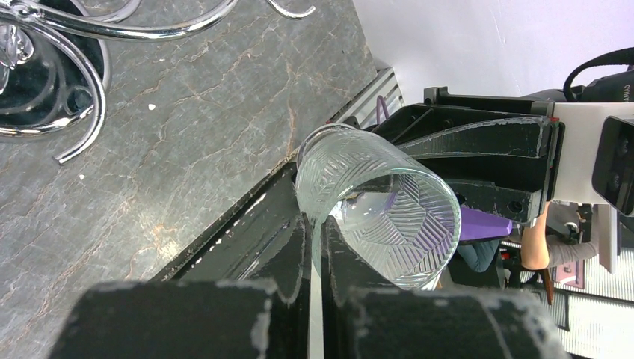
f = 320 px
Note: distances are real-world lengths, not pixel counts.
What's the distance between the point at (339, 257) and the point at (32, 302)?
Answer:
About 12.6 inches.
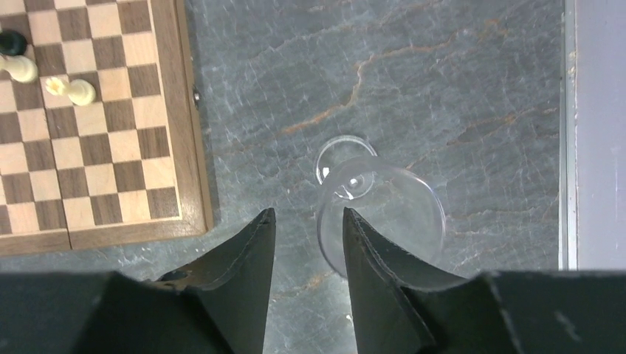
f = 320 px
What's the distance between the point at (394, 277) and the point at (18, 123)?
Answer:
About 16.0 inches.
